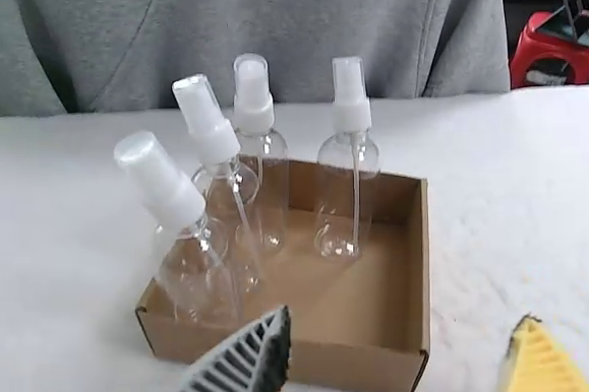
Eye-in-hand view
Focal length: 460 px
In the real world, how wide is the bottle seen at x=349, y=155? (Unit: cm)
4.2
